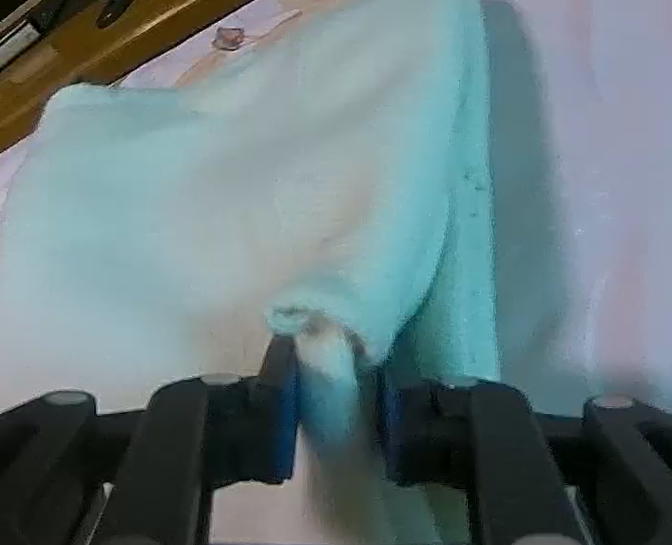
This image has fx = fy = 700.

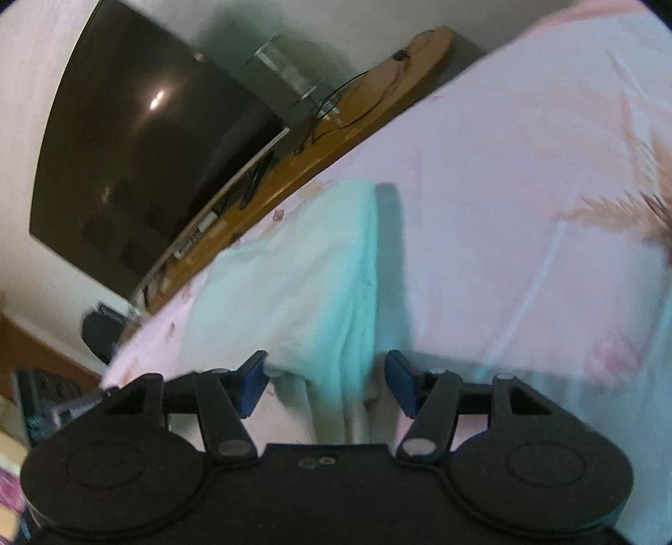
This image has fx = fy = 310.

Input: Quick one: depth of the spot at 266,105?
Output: The picture puts the spot at 266,105 at a depth of 0.67 m.
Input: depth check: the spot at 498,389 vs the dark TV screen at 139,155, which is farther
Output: Of the two, the spot at 498,389 and the dark TV screen at 139,155, the farther is the dark TV screen at 139,155.
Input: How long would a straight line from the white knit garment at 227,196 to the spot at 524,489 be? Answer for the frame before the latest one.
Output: The segment joining the white knit garment at 227,196 and the spot at 524,489 has a length of 0.14 m.
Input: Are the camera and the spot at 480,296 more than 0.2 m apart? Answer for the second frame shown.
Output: No.
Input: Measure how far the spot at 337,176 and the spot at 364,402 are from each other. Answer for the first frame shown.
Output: From the spot at 337,176 to the spot at 364,402 it is 0.07 m.
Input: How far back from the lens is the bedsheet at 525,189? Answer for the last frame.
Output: As far as I can tell, the bedsheet at 525,189 is 0.14 m from the camera.
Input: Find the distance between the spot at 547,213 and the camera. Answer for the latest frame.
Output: The spot at 547,213 appears at a camera distance of 0.13 m.
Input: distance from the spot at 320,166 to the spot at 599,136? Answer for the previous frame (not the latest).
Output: The straight-line distance between the spot at 320,166 and the spot at 599,136 is 0.08 m.
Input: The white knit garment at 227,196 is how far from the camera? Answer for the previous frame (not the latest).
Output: Along the camera's viewing axis, the white knit garment at 227,196 is 0.19 m out.
